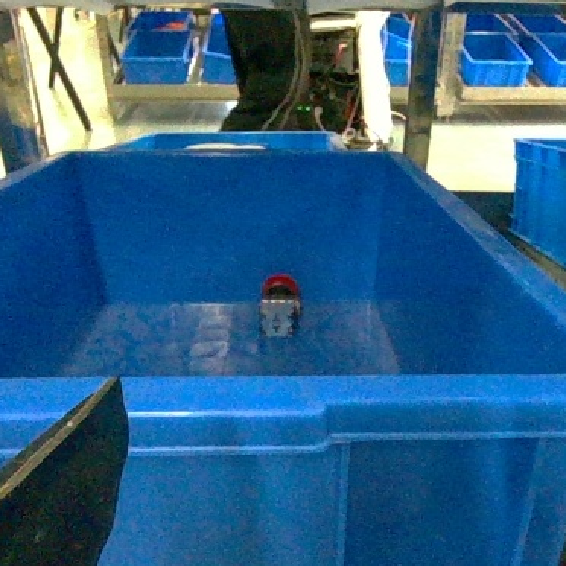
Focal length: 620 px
Query: State the distance between the gripper fingertips and the deep blue container at (370, 469). (in centimeters) Digits only.
Result: 11.8
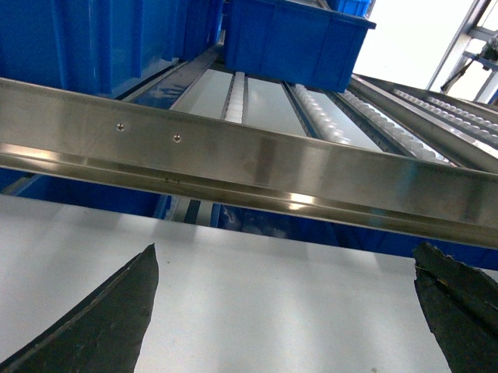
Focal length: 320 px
Query: State the distance between the gripper fingertips and the blue bin at (92, 47). (in centimeters) Digits only.
Result: 30.2
